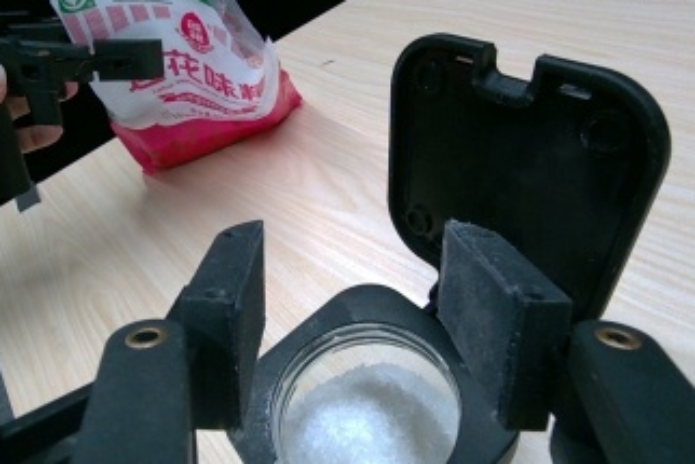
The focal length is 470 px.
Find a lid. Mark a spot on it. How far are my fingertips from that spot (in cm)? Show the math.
Where the fingertips would meet: pixel (351, 256), depth ≈ 11.2 cm
Lid: pixel (529, 158), depth ≈ 11.3 cm
Ahead = object depth - fingertip depth = 11.3 - 11.2 = 0.1 cm
Right of the fingertips ≈ 4.3 cm
Down from the fingertips ≈ -2.3 cm
Distance = sqrt(ahead^2 + right^2 + down^2) = sqrt(0.1^2 + 4.3^2 + (-2.3)^2) = 4.9 cm
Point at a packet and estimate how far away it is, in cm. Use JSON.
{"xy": [225, 93], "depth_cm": 33.2}
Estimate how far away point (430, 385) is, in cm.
16.3
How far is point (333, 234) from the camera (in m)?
0.309
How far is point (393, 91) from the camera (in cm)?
13.9
